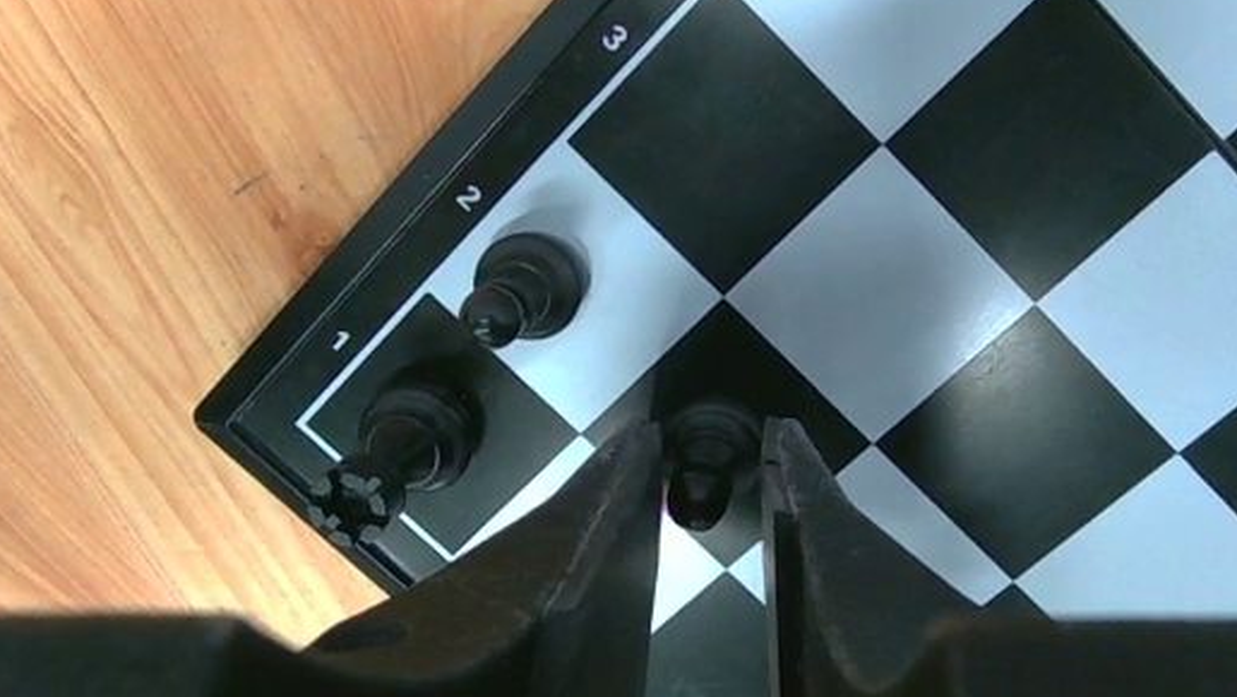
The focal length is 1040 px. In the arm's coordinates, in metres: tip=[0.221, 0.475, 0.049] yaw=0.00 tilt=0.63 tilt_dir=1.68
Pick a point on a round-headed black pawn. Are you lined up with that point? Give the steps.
Round-headed black pawn: at (532, 282)
Going straight down, the gripper lands at: (710, 439)
Gap right in the image ≈ -0.025 m
Gap up in the image ≈ 0.023 m
Image right, in the arm's axes = (cos(yaw), sin(yaw)) = (cos(0.00), sin(0.00)) = (1.000, 0.000)
Image up, in the arm's axes = (-sin(yaw), cos(yaw)) = (0.000, 1.000)
Move = gap right × image right + gap up × image up = -0.025 × (1.000, 0.000) + 0.023 × (0.000, 1.000) = (-0.025, 0.023) m
Target = tip + move = (0.221, 0.475) + (-0.025, 0.023) = (0.196, 0.498) m
Distance to move = √((-0.025)² + 0.023²) = 0.034 m
Lined up (within 0.02 m)? 0.034 ≥ 0.02, so no
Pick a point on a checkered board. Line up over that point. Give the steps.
Checkered board: at (1154, 133)
Going straight down, the gripper lands at: (710, 439)
Gap right in the image ≈ 0.059 m
Gap up in the image ≈ 0.045 m
Image right, in the arm's axes = (cos(yaw), sin(yaw)) = (cos(0.00), sin(0.00)) = (1.000, 0.000)
Image up, in the arm's axes = (-sin(yaw), cos(yaw)) = (0.000, 1.000)
Move = gap right × image right + gap up × image up = 0.059 × (1.000, 0.000) + 0.045 × (0.000, 1.000) = (0.059, 0.045) m
Target = tip + move = (0.221, 0.475) + (0.059, 0.045) = (0.280, 0.520) m
Distance to move = √(0.059² + 0.045²) = 0.074 m
Lined up to begin with (within 0.02 m)? 0.074 ≥ 0.02, so no
